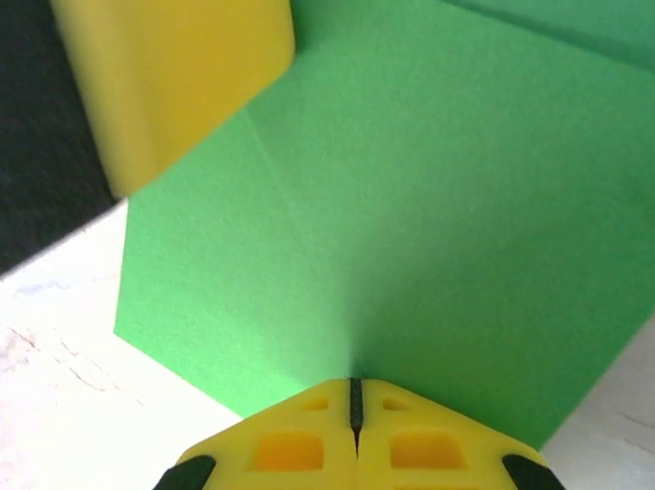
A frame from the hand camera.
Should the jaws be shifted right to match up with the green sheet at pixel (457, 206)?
Yes
